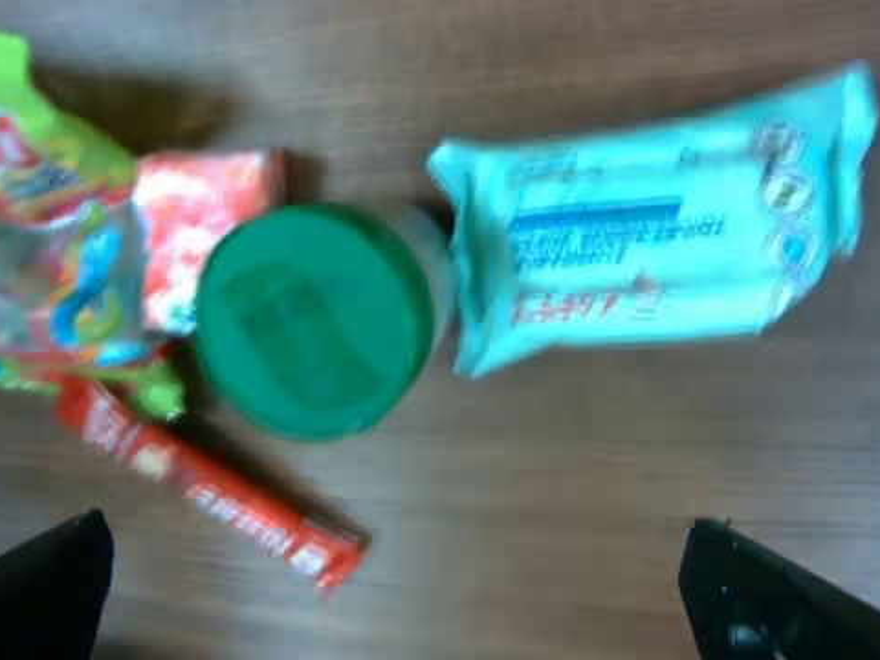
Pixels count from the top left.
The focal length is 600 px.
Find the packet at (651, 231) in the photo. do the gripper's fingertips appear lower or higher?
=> Lower
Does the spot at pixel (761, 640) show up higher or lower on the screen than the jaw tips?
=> Lower
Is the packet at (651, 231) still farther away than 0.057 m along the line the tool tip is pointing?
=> Yes
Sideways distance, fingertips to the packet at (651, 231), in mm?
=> Right 75 mm
